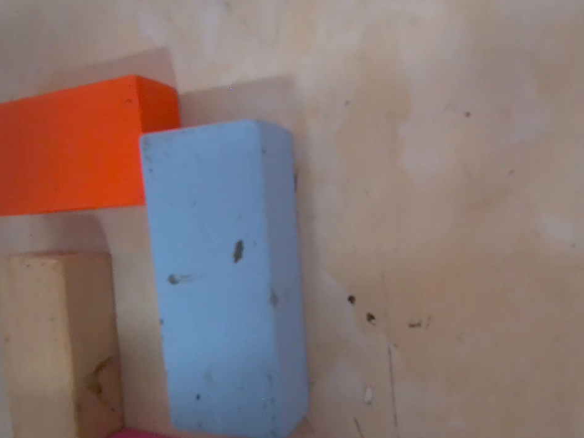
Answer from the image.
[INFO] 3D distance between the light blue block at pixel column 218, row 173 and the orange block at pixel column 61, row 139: 1.7 inches
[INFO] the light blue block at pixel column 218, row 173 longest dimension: 2.3 inches
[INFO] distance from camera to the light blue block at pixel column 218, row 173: 3.2 inches
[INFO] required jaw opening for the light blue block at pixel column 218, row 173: 1.2 inches
